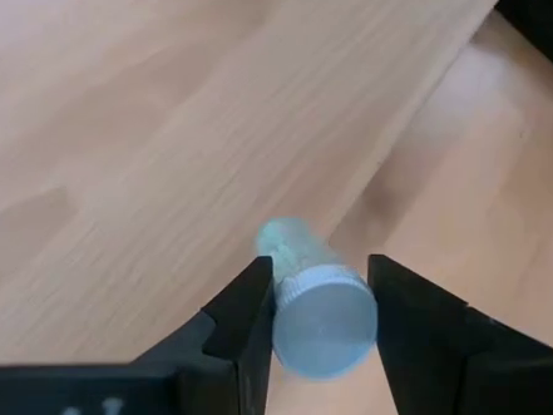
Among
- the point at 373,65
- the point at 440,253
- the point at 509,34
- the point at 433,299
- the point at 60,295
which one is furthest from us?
the point at 509,34

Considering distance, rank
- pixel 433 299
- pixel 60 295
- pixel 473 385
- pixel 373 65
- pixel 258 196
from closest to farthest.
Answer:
1. pixel 473 385
2. pixel 433 299
3. pixel 60 295
4. pixel 258 196
5. pixel 373 65

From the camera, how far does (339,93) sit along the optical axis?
8.39 inches

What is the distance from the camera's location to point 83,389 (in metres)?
0.035

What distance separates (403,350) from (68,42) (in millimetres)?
189

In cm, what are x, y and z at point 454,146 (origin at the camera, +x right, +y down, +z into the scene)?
(12.4, -4.3, 27.7)

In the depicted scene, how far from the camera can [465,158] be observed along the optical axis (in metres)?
0.277

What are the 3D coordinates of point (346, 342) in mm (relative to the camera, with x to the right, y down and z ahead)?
(16, 31, 93)

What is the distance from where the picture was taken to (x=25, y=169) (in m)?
0.170

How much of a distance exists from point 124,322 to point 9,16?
143 mm

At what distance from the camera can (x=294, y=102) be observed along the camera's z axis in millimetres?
206

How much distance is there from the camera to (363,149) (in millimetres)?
209

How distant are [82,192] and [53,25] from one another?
0.079m

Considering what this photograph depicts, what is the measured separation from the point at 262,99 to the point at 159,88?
49 millimetres

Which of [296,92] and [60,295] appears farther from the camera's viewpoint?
[296,92]

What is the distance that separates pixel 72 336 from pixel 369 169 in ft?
0.504

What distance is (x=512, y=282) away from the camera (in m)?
0.264

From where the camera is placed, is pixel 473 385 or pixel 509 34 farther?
pixel 509 34

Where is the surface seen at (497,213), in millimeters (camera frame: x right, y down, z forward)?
(152, 4, 273)

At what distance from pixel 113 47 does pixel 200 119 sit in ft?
0.170

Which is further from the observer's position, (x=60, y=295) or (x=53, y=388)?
(x=60, y=295)

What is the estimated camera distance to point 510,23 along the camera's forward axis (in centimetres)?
31.4

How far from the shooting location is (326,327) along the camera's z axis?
91mm
